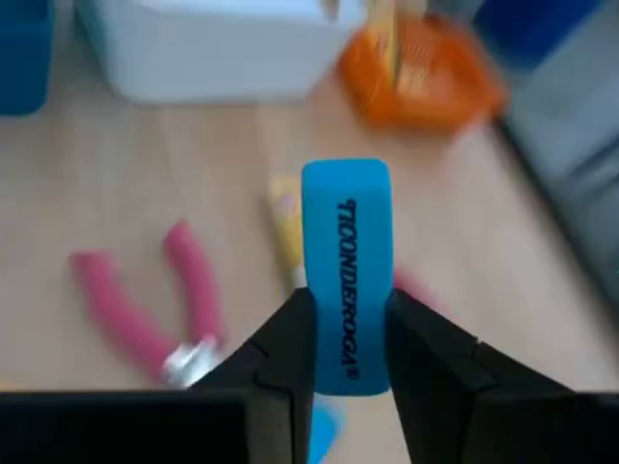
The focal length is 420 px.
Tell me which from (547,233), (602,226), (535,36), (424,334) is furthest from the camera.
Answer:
(535,36)

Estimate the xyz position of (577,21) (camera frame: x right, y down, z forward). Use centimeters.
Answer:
(179.6, -141.7, 278.5)

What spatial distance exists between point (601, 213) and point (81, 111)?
2807mm

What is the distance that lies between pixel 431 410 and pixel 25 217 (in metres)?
0.229

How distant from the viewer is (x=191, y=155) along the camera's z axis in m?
0.288

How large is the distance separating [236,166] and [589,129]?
3.438m

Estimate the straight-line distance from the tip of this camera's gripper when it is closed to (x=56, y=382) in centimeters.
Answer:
15.7

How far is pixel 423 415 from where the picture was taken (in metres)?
0.076

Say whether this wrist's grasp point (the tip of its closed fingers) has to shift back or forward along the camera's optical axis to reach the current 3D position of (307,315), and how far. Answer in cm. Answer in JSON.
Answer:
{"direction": "back", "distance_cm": 2.2}

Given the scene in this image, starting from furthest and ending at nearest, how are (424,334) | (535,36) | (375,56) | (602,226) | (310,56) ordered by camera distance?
(535,36) → (602,226) → (375,56) → (310,56) → (424,334)

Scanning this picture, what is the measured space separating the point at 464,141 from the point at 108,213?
36.9 centimetres

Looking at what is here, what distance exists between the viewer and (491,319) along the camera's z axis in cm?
33.3

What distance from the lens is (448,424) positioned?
2.60 inches

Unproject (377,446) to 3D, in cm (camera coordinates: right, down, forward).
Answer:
(3.9, 12.3, 23.8)

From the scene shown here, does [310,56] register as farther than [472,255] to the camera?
No

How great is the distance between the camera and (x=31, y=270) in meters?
0.207

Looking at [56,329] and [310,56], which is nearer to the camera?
[56,329]

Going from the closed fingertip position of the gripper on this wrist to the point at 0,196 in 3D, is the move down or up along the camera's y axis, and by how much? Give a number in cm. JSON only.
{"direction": "up", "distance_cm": 3.8}

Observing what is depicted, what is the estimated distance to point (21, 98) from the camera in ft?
0.774

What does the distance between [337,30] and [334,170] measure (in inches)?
10.06

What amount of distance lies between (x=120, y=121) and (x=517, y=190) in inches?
15.52

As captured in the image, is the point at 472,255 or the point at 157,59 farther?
the point at 472,255

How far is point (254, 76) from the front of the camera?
1.028 ft

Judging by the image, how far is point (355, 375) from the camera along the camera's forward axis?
0.099 metres

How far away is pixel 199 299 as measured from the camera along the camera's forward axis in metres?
0.223

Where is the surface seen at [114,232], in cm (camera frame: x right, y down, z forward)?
(-11.1, 0.0, 23.6)

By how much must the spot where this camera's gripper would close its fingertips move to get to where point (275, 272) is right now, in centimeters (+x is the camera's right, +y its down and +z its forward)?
(-3.2, 0.7, 15.9)
